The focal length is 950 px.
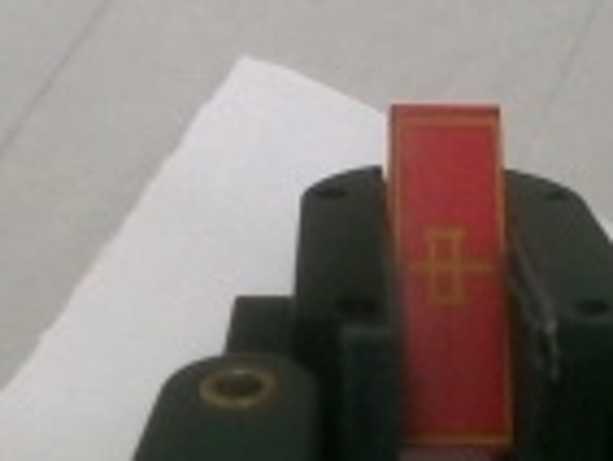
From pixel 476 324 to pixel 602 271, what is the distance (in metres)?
0.014

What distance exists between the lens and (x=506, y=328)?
98 millimetres

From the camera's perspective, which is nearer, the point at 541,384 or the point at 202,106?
the point at 541,384

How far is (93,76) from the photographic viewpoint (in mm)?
197

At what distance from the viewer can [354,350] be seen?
8.5 centimetres

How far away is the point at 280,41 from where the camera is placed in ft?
0.661

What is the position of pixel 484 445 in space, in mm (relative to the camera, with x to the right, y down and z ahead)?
(19, 22, 95)

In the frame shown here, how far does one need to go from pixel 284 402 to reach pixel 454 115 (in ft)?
0.143

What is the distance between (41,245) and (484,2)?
105 millimetres

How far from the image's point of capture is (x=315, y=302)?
0.295 feet

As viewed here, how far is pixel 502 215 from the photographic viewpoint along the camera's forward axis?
0.337ft

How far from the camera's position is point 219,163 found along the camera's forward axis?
0.189 metres

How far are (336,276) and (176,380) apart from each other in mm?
21

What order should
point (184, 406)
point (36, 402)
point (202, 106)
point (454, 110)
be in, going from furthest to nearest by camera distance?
point (202, 106), point (36, 402), point (454, 110), point (184, 406)

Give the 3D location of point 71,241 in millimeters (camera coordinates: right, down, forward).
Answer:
(-44, 3, 182)

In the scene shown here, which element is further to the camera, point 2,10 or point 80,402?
point 2,10

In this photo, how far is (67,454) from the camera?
164 millimetres
